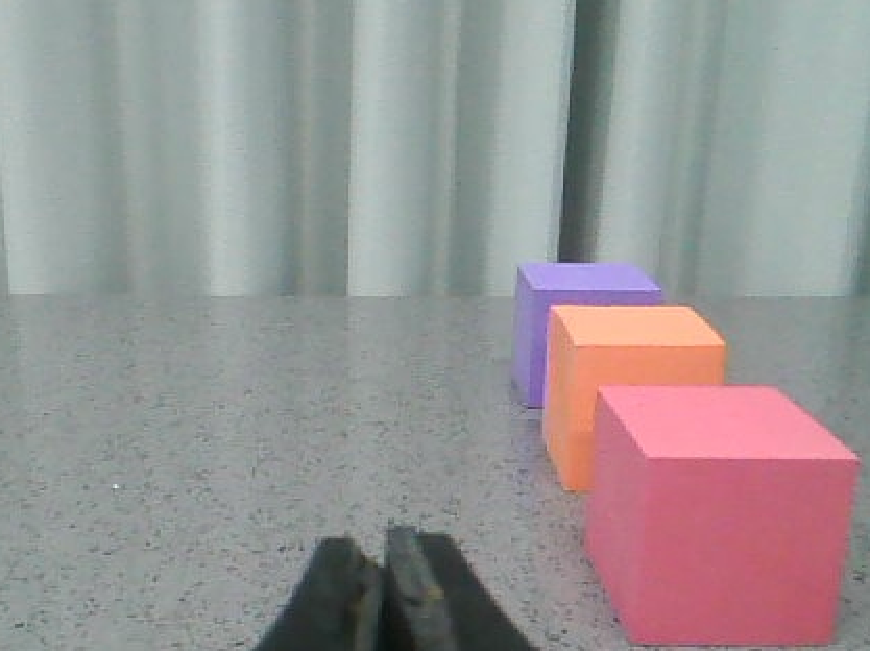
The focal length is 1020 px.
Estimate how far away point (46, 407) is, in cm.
49.1
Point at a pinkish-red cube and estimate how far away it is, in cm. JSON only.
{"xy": [722, 491], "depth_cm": 29.0}
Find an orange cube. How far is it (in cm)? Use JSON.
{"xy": [601, 345], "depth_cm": 39.0}
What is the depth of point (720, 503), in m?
0.291
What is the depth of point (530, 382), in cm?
49.9
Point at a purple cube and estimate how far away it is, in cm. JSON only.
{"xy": [547, 282], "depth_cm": 49.6}
